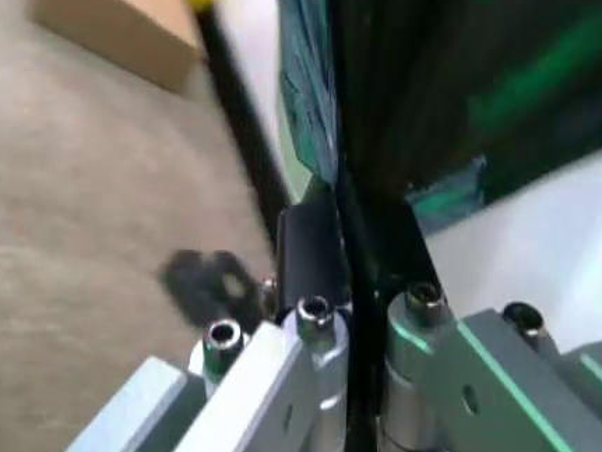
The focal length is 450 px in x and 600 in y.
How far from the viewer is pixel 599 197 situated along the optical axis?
0.347 m

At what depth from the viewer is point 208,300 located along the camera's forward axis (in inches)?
16.41

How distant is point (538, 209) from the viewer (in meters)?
0.373

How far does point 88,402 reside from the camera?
0.295 metres
